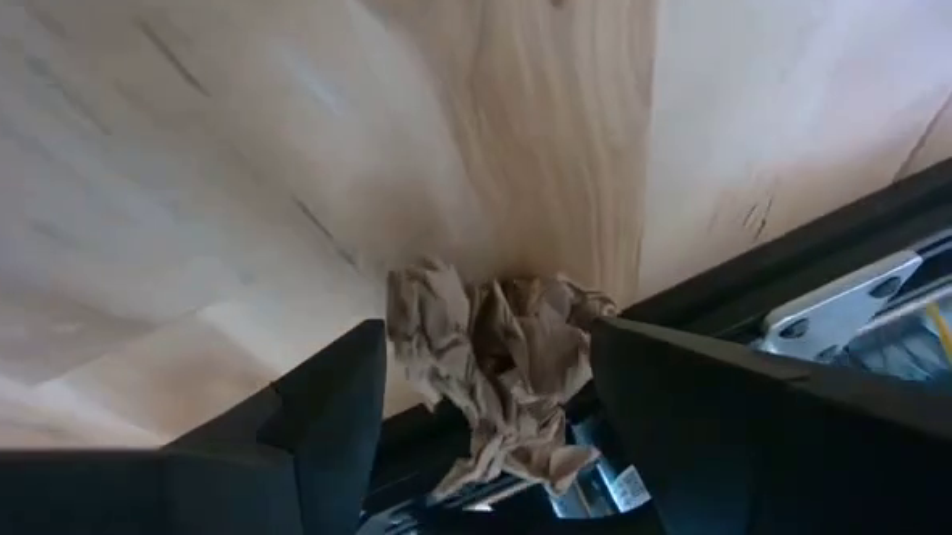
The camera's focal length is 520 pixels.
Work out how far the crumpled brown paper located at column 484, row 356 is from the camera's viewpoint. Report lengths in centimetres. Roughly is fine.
11 cm
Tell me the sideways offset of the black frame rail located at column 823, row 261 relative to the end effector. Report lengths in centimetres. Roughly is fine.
11 cm right
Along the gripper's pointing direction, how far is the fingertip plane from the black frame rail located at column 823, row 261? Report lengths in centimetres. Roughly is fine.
5 cm
